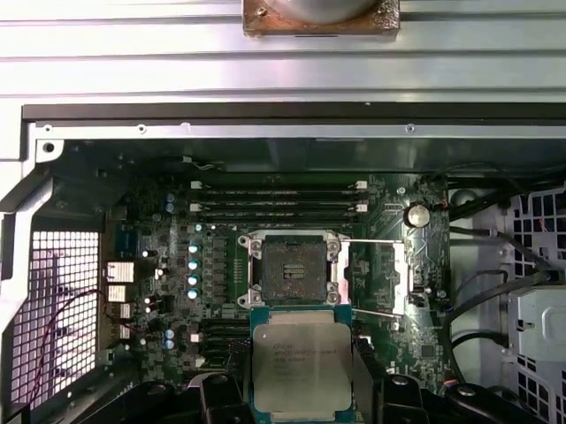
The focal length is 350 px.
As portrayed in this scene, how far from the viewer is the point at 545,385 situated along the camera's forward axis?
0.285 meters

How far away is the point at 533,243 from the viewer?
29.8cm

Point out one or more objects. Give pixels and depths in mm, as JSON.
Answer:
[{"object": "cpu", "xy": [301, 366], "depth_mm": 153}, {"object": "cover", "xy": [376, 278], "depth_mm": 320}, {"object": "board", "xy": [222, 292], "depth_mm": 318}]

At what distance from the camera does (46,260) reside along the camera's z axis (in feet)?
0.749

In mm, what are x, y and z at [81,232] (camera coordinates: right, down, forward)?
(-153, 13, 268)

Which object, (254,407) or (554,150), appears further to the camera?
(554,150)

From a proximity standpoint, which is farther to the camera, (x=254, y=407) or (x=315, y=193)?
(x=315, y=193)

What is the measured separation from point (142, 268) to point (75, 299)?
6.7cm

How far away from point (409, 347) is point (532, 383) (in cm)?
10.5

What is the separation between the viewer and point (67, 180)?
0.686ft

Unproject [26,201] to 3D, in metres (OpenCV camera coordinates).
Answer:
(-0.142, -0.008, 0.194)

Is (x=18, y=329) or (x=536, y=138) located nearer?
(x=536, y=138)

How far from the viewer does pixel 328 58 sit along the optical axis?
0.347m

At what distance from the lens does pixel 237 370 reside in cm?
12.5

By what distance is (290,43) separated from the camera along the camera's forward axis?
13.71 inches

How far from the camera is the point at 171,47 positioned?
34.9 centimetres

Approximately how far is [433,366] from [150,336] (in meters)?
0.259
